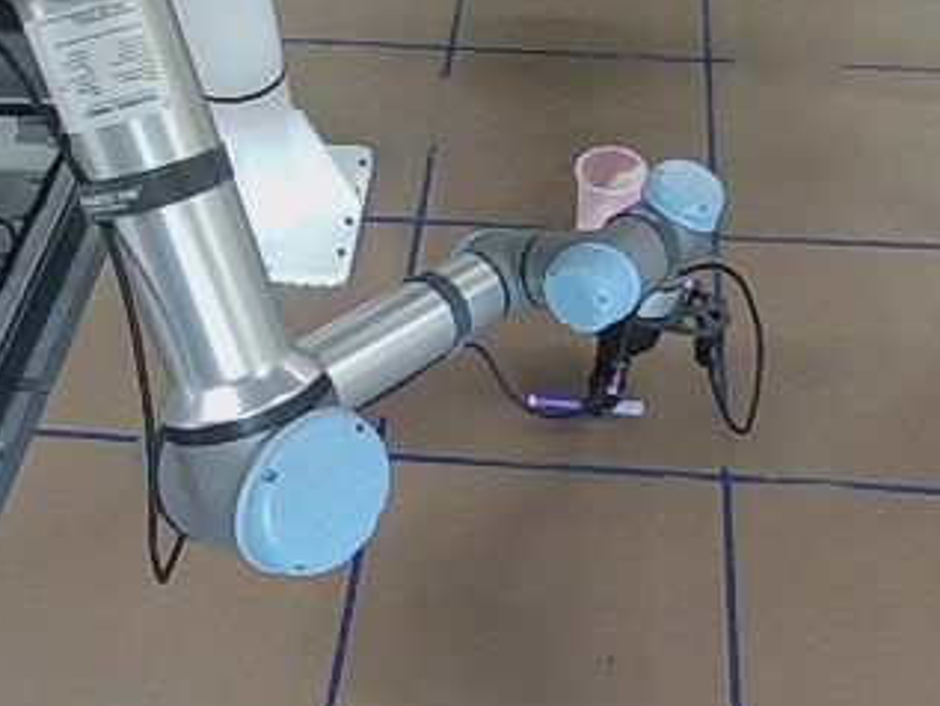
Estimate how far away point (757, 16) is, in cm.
177.6
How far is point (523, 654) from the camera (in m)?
1.11
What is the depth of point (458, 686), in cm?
108.9
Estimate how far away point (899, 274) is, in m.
1.43
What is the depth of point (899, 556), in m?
1.18
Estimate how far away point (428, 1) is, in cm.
178.8
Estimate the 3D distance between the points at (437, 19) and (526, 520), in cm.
98.6
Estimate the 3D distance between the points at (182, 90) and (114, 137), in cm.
4.8
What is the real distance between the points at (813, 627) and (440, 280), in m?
0.52
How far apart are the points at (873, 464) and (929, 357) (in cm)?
19.3
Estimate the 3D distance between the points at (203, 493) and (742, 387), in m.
0.77
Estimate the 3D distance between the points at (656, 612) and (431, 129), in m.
0.85
